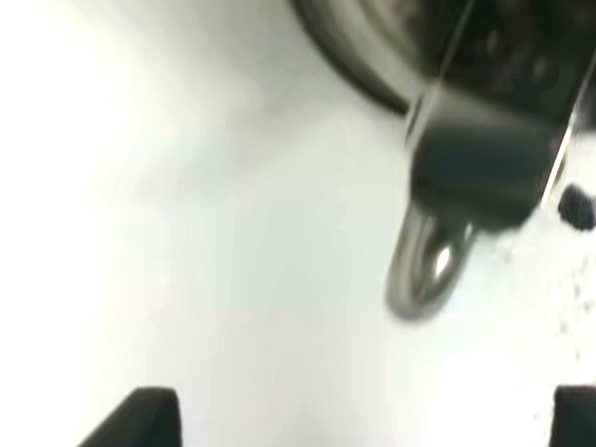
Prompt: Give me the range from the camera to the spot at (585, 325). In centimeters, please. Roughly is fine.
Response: 19

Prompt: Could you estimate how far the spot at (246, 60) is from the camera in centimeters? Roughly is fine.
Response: 19

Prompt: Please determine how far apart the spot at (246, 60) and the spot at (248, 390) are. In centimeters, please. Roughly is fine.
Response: 9

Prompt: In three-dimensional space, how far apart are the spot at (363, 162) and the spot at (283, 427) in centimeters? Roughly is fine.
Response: 8

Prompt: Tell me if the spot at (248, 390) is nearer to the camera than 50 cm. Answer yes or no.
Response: Yes

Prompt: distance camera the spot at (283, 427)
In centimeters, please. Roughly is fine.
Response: 21

